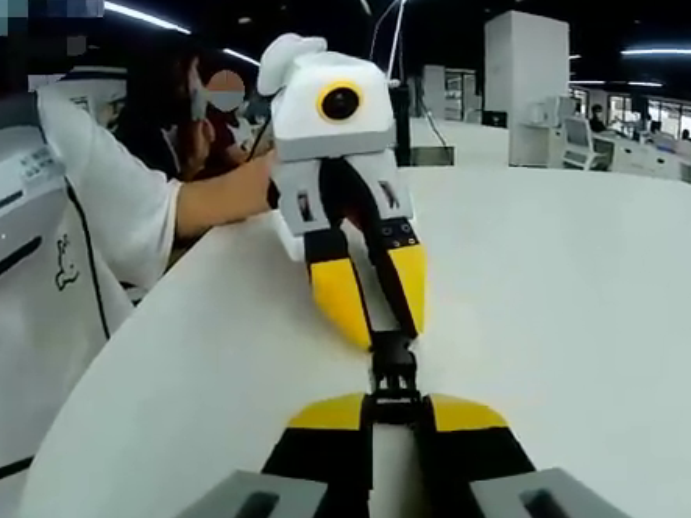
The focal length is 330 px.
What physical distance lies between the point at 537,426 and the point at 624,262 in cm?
21.3

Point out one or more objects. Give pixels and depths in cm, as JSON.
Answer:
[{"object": "plastic buckle", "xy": [396, 378], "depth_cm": 14.2}]

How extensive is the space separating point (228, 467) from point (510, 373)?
0.444ft

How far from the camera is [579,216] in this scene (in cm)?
33.5

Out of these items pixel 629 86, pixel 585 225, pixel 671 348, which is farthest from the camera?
pixel 629 86

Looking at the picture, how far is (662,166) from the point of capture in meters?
1.57

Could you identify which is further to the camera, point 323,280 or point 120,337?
point 120,337

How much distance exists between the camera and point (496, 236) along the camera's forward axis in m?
0.29

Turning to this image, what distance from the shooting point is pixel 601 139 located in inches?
93.49

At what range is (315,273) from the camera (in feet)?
0.56

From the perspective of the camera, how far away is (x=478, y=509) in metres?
0.05

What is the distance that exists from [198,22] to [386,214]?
559.1 centimetres

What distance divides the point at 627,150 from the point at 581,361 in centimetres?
308.2

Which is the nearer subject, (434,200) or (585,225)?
(585,225)

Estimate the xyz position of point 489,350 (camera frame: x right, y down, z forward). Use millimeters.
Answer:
(74, 49, 157)

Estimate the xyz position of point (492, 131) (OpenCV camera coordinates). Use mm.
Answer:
(910, -822, 1843)

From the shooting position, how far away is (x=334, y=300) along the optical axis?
0.545 ft

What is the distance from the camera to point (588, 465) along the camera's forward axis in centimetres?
8.2
